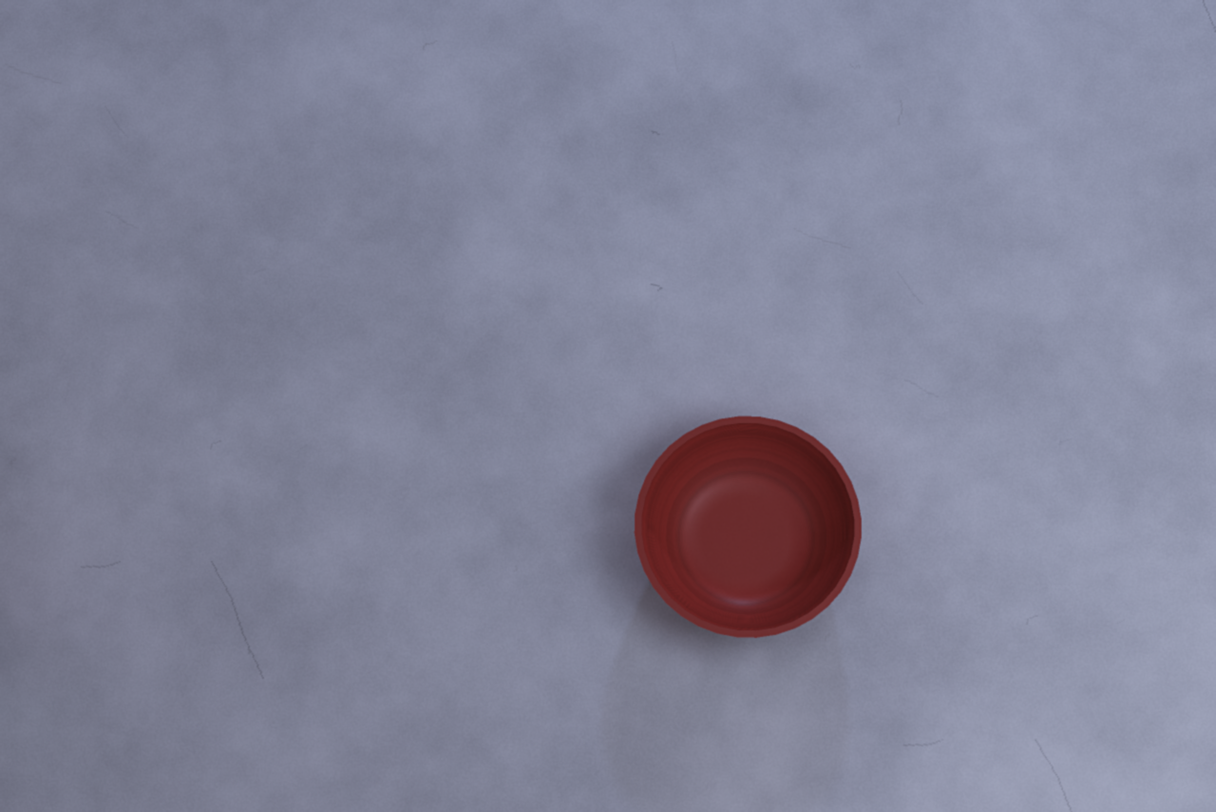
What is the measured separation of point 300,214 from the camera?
1.464 meters

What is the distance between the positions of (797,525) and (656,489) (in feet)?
0.207

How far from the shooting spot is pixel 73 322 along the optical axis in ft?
4.760

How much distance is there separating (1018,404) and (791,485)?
0.344 ft

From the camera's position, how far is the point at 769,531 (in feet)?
4.668

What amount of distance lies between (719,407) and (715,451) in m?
0.028

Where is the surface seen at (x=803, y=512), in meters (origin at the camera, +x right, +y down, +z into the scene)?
(0.082, 0.045, 1.423)

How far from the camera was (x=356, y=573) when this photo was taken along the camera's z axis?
55.99 inches

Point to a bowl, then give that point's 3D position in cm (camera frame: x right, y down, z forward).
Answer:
[748, 527], at (5.9, 5.1, 142.3)

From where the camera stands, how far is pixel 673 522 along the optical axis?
4.656ft

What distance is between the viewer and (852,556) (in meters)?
1.395

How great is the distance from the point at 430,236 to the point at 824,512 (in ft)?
0.687

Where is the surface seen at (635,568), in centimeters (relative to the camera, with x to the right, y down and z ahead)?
(1.1, 6.8, 142.3)

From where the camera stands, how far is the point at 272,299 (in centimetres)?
145.4

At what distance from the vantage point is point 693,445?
1.413 metres
